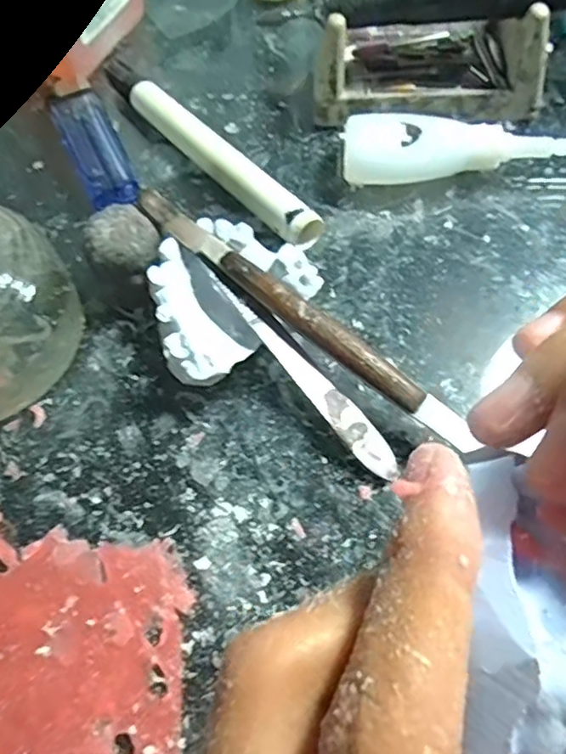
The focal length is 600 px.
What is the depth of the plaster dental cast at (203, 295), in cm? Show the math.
Endpoints: (171, 373), (300, 248)
Actual span ≈ 6.6 cm
Span in pixels = √((300 − 171)² + (373 − 248)²) = 180 px
Distance from the camera = focal length × actual span ÷ span in pixels = 600 × 6.6 ÷ 180 = 22.0 cm
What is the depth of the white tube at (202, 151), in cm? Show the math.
Endpoints: (105, 68), (316, 239)
Actual span ≈ 12.0 cm
Span in pixels = √((316 − 105)² + (239 − 68)²) = 272 px
Distance from the camera = focal length × actual span ÷ span in pixels = 600 × 12.0 ÷ 272 = 26.5 cm
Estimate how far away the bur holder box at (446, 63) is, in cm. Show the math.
Endpoints: (314, 67), (547, 61)
Actual span ≈ 10.4 cm
Span in pixels = √((547 − 314)² + (67 − 61)²) = 233 px
Distance from the camera = focal length × actual span ÷ span in pixels = 600 × 10.4 ÷ 233 = 26.8 cm
